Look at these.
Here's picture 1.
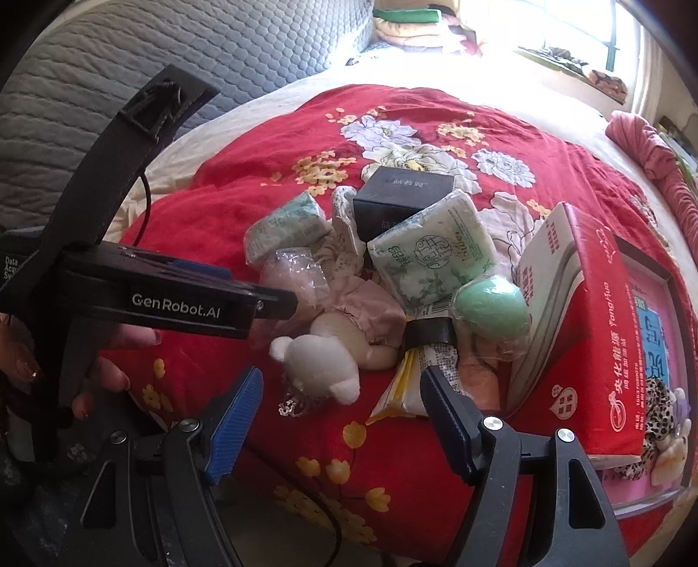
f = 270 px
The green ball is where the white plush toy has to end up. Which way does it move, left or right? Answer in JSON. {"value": "right"}
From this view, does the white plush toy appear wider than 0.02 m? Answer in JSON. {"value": true}
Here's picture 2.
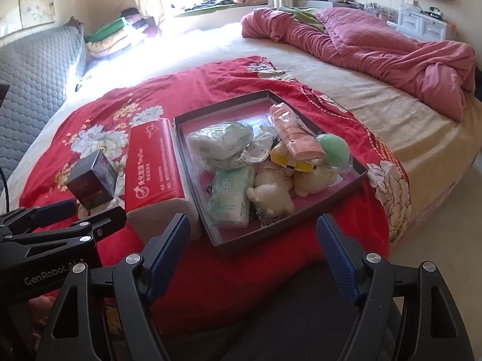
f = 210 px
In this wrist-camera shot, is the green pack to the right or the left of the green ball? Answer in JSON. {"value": "left"}
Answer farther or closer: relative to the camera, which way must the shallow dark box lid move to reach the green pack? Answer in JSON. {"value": "closer"}
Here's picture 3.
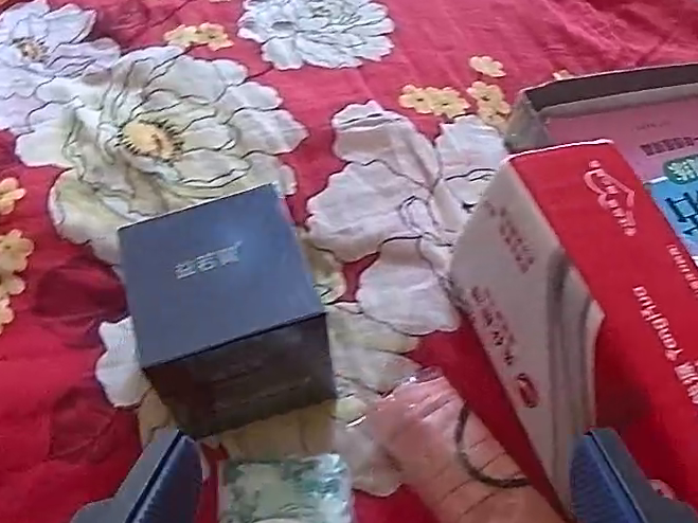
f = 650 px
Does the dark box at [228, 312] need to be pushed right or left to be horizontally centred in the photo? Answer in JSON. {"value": "right"}
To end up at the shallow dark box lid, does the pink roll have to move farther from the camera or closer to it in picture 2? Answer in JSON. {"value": "farther"}
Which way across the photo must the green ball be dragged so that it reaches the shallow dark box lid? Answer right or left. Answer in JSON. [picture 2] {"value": "left"}
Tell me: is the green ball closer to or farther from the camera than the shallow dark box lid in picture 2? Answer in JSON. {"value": "closer"}
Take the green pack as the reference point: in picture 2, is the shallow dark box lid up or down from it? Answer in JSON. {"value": "up"}
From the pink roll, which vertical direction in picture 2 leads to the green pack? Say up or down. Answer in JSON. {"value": "down"}
